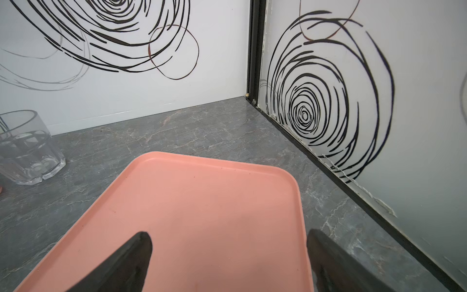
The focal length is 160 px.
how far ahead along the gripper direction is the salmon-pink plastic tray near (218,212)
0.096 m.
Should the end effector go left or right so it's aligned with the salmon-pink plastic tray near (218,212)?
Left.
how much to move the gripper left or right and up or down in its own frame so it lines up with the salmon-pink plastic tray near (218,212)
Left: 0.012 m; down: 0.086 m.
